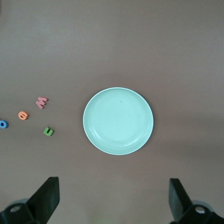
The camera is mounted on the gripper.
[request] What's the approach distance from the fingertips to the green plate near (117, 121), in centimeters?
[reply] 39
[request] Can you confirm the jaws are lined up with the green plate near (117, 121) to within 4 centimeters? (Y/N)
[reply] Y
